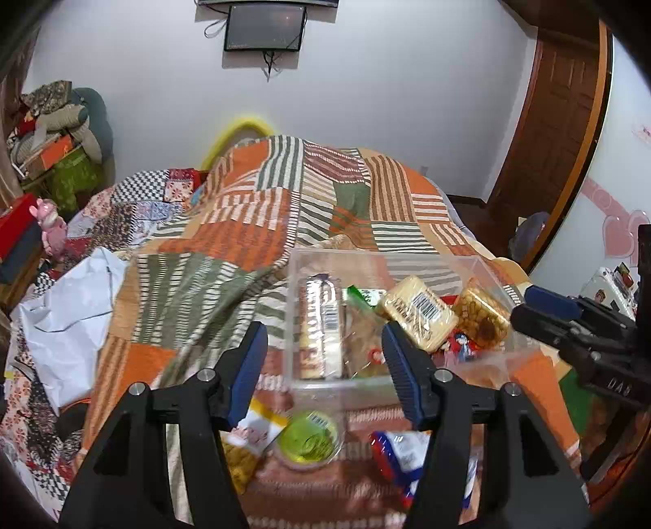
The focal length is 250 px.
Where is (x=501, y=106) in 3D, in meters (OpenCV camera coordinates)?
(1.472, -1.316, 1.401)

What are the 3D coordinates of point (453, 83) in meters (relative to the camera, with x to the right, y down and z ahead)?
(0.897, -1.264, 1.250)

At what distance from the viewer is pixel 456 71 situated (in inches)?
46.43

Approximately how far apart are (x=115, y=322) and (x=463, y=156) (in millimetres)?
2275

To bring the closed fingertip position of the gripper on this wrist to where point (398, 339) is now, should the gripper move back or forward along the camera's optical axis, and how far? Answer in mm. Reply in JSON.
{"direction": "back", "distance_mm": 31}

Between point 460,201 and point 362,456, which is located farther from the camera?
point 460,201

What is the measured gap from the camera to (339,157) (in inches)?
27.01

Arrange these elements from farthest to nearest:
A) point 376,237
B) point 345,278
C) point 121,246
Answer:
1. point 121,246
2. point 376,237
3. point 345,278

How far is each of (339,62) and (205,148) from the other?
3.032 ft

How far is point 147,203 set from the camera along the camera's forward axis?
681mm

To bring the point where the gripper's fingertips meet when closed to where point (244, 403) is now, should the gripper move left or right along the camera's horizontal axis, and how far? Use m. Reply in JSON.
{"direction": "left", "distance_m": 0.029}

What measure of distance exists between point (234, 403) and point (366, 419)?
0.176 m

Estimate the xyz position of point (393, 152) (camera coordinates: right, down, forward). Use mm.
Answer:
(473, -775, 1598)

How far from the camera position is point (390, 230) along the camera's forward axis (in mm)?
573

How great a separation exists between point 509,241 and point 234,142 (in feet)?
7.231

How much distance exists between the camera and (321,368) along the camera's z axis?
0.212 metres

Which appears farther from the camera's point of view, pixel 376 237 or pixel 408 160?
pixel 408 160

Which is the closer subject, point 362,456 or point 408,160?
point 362,456

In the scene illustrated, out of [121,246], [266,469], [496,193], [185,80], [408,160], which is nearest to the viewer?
[266,469]

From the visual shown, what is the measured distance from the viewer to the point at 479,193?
206.9 centimetres

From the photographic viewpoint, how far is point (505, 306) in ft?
0.760

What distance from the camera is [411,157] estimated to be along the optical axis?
165.2 centimetres

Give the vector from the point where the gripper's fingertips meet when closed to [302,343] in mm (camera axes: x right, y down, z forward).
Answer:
(-21, 39, 92)

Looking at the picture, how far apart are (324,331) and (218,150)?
4.579 ft

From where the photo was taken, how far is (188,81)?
0.932 meters

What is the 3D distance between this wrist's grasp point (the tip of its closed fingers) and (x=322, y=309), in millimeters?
109

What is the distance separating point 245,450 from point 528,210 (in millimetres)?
2332
